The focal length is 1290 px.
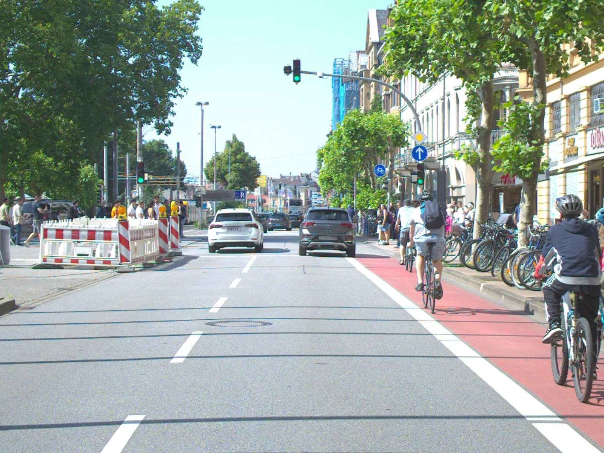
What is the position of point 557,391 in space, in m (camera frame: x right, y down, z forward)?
(2.13, 1.37, 10.80)

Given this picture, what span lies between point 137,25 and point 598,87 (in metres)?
27.5

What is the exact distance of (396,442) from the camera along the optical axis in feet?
27.4

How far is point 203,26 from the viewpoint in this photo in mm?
60856

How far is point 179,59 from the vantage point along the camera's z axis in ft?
207

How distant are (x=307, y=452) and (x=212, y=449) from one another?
0.59m

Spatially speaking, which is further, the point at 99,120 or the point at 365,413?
the point at 99,120

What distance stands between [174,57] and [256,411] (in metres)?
56.3

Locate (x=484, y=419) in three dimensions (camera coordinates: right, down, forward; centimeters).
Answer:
(130, 137, 922)

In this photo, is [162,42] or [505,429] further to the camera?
[162,42]

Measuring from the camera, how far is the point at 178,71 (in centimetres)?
6092

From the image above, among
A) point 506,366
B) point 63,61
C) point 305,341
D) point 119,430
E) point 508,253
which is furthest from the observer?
point 63,61

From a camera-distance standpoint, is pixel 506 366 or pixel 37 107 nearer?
pixel 506 366

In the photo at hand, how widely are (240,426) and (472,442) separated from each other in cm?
161

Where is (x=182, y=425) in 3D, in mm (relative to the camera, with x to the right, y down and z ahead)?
(-814, 1353, 8863)

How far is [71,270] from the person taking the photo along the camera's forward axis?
100ft

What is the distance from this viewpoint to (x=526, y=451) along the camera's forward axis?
323 inches

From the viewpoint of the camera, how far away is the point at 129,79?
60.8 metres

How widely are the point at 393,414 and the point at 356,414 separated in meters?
0.26

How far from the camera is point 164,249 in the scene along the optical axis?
117 feet

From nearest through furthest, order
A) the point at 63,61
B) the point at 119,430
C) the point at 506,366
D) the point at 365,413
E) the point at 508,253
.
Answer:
1. the point at 119,430
2. the point at 365,413
3. the point at 506,366
4. the point at 508,253
5. the point at 63,61

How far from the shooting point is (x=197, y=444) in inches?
324

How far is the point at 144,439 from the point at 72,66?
166ft
